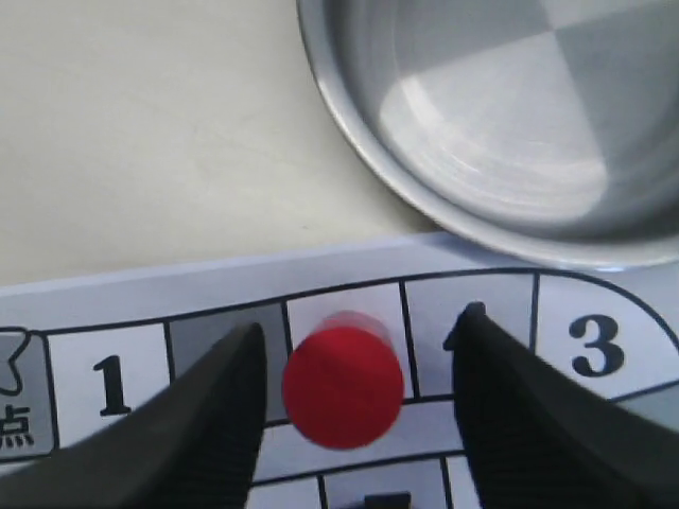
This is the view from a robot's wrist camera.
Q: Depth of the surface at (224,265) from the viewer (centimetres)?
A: around 20.2 centimetres
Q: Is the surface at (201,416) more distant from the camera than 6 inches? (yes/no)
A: no
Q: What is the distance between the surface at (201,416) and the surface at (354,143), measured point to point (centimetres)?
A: around 10.0 centimetres
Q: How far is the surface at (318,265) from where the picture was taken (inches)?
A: around 7.9 inches
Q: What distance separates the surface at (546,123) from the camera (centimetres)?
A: around 19.7 centimetres
